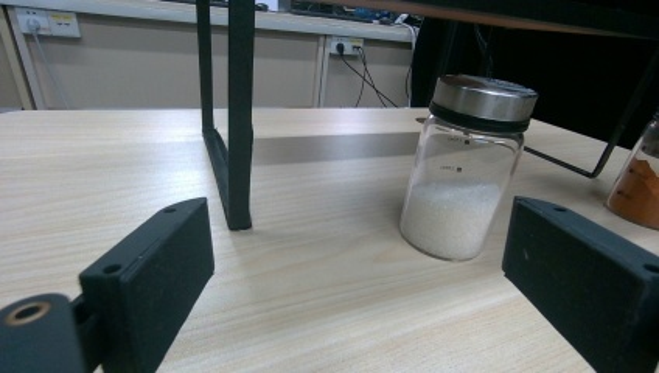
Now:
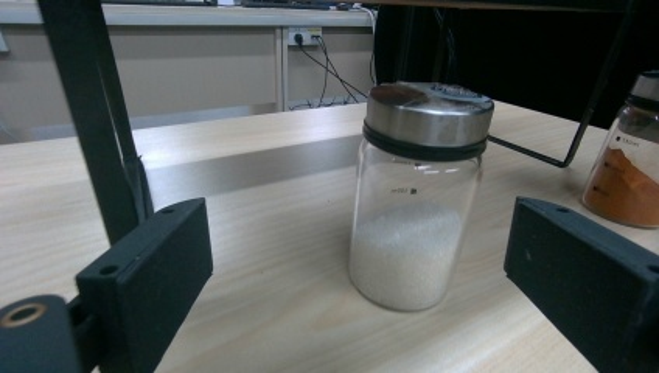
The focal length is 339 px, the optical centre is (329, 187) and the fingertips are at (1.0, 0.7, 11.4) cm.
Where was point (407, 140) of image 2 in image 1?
[467, 113]
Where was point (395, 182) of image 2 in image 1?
[451, 150]
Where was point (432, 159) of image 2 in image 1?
[485, 130]
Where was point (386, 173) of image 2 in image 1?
[443, 142]
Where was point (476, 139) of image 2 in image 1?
[521, 118]
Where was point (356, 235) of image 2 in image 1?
[412, 193]
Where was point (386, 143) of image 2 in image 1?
[448, 115]
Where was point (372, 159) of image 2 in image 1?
[432, 131]
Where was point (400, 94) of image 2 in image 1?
[463, 81]
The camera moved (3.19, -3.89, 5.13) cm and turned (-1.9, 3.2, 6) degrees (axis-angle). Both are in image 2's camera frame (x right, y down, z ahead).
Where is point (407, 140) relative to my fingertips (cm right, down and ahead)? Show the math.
Match in image 1: (467, 113)
Lens distortion: small
Without the rotation = (467, 113) rotated by (1.9, -3.2, -6) degrees = (438, 90)
Parallax in y = 90 − 140 = -50 px
Pixels from centre = 90 − 187 = -97 px
Depth = (focal length × move down − pixels from centre × move ahead) ÷ parallax = (339 × (-3.89) − (-97) × 5.13) ÷ (-50) = (-1318.71 − (-497.61)) ÷ (-50) = -821.1 ÷ (-50) = 16.4 cm
Right of the camera = (x − centre x) × depth ÷ focal length = (407 − 329) × 16.4 ÷ 339 = 3.8 cm
Down from the camera = (y − centre y) × depth ÷ focal length = (140 − 187) × 16.4 ÷ 339 = -2.3 cm
Offset = (right, down, depth) − fingertips = (3.8, -2.3, 16.4) − (1.0, 0.7, 11.4) = (2.8, -3.0, 5.0) cm
Would the fingertips close on that exact spot? no
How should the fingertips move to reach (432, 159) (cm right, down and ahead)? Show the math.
Match in image 1: (485, 130)
Lens distortion: small
Without the rotation = (485, 130) rotated by (1.9, -3.2, -6) degrees = (456, 105)
Parallax in y = 105 − 159 = -54 px
Pixels from centre = 105 − 187 = -82 px
Depth = (focal length × move down − pixels from centre × move ahead) ÷ parallax = (339 × (-3.89) − (-82) × 5.13) ÷ (-54) = (-1318.71 − (-420.66)) ÷ (-54) = -898.05 ÷ (-54) = 16.6 cm
Right of the camera = (x − centre x) × depth ÷ focal length = (432 − 329) × 16.6 ÷ 339 = 5.0 cm
Down from the camera = (y − centre y) × depth ÷ focal length = (159 − 187) × 16.6 ÷ 339 = -1.4 cm
Offset = (right, down, depth) − fingertips = (5.0, -1.4, 16.6) − (1.0, 0.7, 11.4) = (4.0, -2.1, 5.2) cm
Would the fingertips close on that exact spot? no
